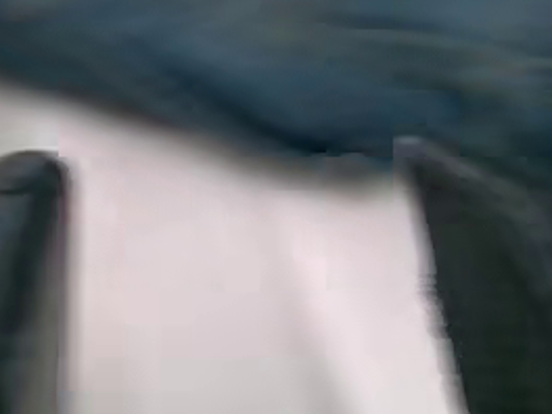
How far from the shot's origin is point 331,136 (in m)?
0.226

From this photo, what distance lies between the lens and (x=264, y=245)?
8.63 inches

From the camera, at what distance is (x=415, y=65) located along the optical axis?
23.0 centimetres

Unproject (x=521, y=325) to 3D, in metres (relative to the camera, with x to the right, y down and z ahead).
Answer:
(0.020, 0.010, 0.072)

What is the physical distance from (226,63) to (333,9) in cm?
3.8

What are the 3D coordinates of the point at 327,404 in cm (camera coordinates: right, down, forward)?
(1.1, 4.3, 18.9)

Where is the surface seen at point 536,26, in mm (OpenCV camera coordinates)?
(70, -49, 225)

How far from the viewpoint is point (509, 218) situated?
0.075 m

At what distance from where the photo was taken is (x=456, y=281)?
0.088 meters

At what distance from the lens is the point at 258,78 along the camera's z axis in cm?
24.6

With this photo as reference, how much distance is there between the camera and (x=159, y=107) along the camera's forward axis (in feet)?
0.822

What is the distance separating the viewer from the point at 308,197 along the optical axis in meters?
0.225

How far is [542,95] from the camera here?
0.211 metres
